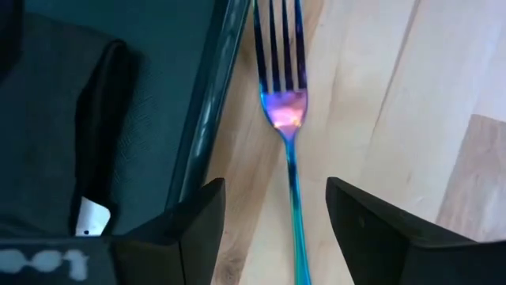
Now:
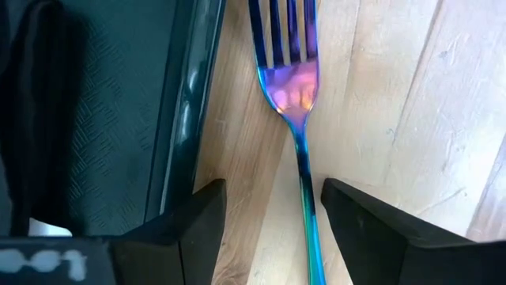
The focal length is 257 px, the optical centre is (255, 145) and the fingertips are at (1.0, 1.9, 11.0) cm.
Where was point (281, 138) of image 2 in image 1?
[276, 148]
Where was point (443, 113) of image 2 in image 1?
[405, 136]
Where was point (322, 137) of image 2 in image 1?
[309, 149]
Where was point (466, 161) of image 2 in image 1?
[426, 175]
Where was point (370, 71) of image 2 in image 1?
[347, 101]
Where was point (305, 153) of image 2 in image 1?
[294, 161]
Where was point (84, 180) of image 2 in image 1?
[124, 172]
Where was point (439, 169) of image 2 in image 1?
[405, 180]
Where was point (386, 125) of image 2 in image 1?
[360, 143]
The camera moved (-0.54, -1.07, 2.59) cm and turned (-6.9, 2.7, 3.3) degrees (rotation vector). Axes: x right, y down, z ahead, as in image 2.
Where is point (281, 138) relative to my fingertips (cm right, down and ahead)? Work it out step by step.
Same point in image 1: (276, 148)
Lens distortion: small
Without the rotation = (276, 148) rotated by (6.9, -2.7, -3.3) degrees = (263, 116)
Parallax in y = 116 - 138 = -22 px
Pixels from centre = 116 - 145 = -29 px
Depth = (focal length · move down - pixels from centre · move ahead) / parallax = (257 · (-1.07) - (-29) · 2.59) / (-22) = (-274.99 - (-75.11)) / (-22) = -199.88 / (-22) = 9.1 cm
Right of the camera = (x - centre x) · depth / focal length = (281 - 255) · 9.1 / 257 = 0.9 cm
Down from the camera = (y - centre y) · depth / focal length = (138 - 145) · 9.1 / 257 = -0.2 cm
From the fingertips = (right, down, depth) - fingertips = (0.9, -0.2, 9.1) - (1.0, 1.9, 11.0) = (-0.1, -2.1, -1.9) cm
Between the fingers? no
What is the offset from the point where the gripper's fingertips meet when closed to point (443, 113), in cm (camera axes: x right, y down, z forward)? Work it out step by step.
Same point in image 1: (405, 136)
Lens distortion: small
Without the rotation = (405, 136) rotated by (6.9, -2.7, -3.3) degrees = (389, 97)
Parallax in x = 389 - 443 = -54 px
Pixels from centre = 389 - 255 = 134 px
Depth = (focal length · move right - pixels from centre · move ahead) / parallax = (257 · (-0.54) - 134 · 2.59) / (-54) = (-138.78 - 347.06) / (-54) = -485.84 / (-54) = 9.0 cm
Right of the camera = (x - centre x) · depth / focal length = (443 - 255) · 9.0 / 257 = 6.6 cm
Down from the camera = (y - centre y) · depth / focal length = (113 - 145) · 9.0 / 257 = -1.1 cm
From the fingertips = (right, down, depth) - fingertips = (6.6, -1.1, 9.0) - (1.0, 1.9, 11.0) = (5.6, -3.0, -2.0) cm
Between the fingers? no
